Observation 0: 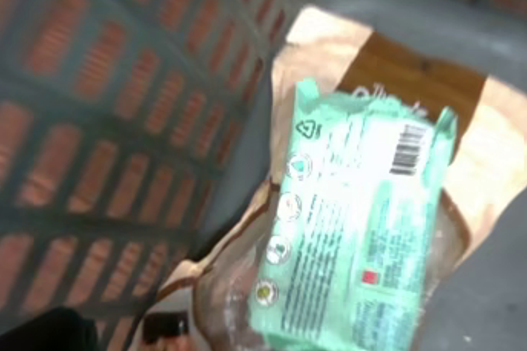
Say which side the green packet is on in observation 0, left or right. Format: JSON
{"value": "right"}
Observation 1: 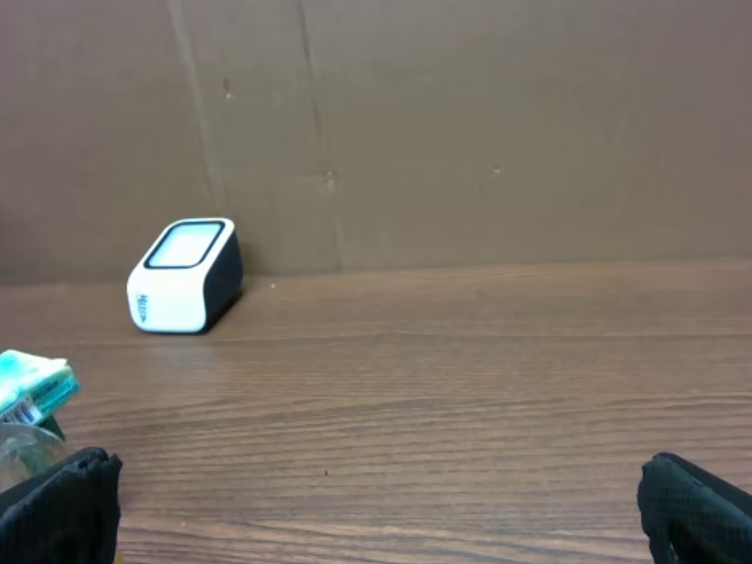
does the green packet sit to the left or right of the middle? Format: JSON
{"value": "left"}
